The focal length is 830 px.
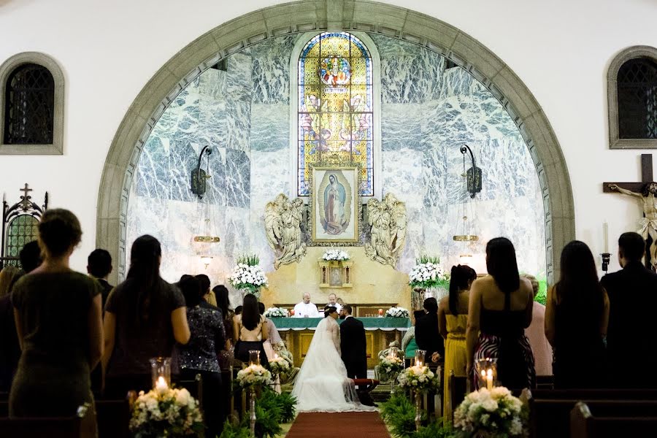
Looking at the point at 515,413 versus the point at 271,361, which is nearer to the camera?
the point at 515,413

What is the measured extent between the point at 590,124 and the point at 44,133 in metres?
7.49

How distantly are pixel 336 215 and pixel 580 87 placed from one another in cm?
952

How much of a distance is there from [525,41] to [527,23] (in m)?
0.24

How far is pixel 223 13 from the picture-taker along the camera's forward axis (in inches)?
452

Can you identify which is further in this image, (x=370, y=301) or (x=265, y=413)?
(x=370, y=301)

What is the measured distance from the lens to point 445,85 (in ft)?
64.6

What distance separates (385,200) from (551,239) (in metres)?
9.10

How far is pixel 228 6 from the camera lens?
11484 millimetres

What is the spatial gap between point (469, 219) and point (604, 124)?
308 inches

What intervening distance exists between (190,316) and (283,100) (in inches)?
606

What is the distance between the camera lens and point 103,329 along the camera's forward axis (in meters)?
4.39

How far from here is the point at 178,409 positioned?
4.20m

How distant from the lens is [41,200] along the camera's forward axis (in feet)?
36.6

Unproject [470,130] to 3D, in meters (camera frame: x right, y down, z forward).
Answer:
(3.26, -2.04, 19.16)

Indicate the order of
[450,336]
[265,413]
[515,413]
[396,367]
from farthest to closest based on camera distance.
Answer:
1. [396,367]
2. [265,413]
3. [450,336]
4. [515,413]

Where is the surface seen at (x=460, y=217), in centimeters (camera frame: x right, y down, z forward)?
(306, -3, 1925)

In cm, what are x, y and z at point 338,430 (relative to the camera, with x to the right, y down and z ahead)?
(11, 237, 936)

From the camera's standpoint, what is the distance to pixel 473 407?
169 inches

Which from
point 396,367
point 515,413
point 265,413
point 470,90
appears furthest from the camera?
point 470,90

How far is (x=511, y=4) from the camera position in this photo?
37.6ft

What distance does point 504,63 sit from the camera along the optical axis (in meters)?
11.4

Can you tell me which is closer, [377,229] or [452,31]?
[452,31]
